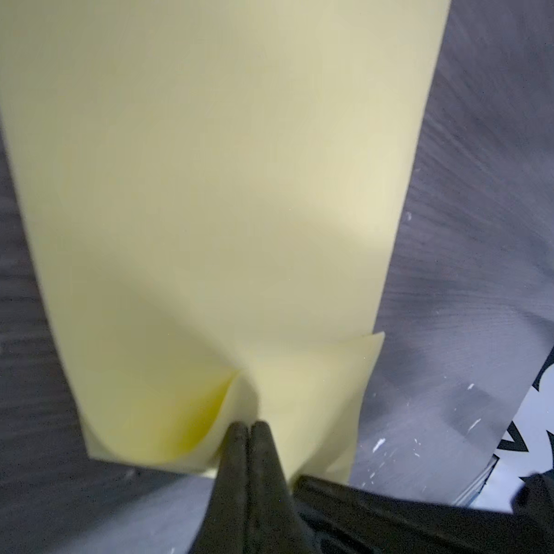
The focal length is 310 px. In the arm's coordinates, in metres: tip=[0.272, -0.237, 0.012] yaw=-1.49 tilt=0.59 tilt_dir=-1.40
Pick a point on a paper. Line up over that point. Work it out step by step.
Paper: at (273, 106)
Spot straight below the gripper: (235, 438)
Offset right in the picture ≈ 0.008 m
Offset up in the picture ≈ 0.087 m
Picture right, in the arm's axes = (cos(yaw), sin(yaw)) = (cos(-1.49), sin(-1.49)) = (0.081, -0.997)
Picture up, in the arm's axes = (-sin(yaw), cos(yaw)) = (0.997, 0.081)
Move = offset right × picture right + offset up × picture up = 0.008 × (0.081, -0.997) + 0.087 × (0.997, 0.081) = (0.087, -0.001) m
Target = tip + move = (0.272, -0.237) + (0.087, -0.001) = (0.359, -0.238) m
Distance to move = √(0.087² + (-0.001)²) = 0.087 m
Lined up before the move (within 0.02 m)? 0.087 ≥ 0.02, so no
